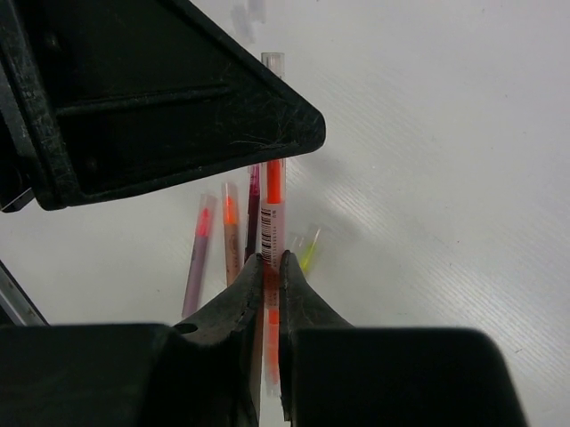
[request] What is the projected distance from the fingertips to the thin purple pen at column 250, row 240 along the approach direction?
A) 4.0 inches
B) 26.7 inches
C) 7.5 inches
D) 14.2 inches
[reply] A
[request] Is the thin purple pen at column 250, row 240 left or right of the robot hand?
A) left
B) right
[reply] A
